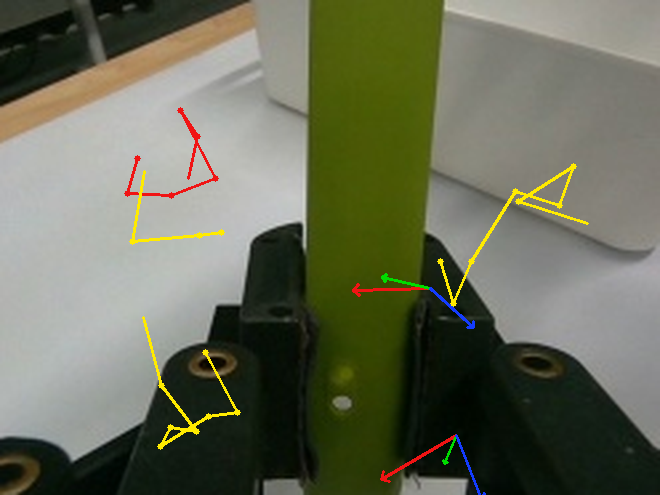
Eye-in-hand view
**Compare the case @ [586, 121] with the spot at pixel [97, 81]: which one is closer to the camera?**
The case @ [586, 121] is nearer.

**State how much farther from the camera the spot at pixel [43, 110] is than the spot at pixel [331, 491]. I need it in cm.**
The spot at pixel [43, 110] is farther by 35.5 cm.

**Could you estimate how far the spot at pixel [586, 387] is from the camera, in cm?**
Approximately 7.1 cm.

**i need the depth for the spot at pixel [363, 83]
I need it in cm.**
The spot at pixel [363, 83] sits about 7.5 cm away.

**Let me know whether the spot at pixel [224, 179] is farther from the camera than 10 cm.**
yes

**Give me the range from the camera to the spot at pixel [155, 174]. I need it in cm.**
34.6 cm.

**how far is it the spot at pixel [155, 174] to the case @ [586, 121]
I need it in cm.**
roughly 23.4 cm

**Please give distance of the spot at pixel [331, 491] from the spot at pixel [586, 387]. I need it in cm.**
About 4.3 cm.

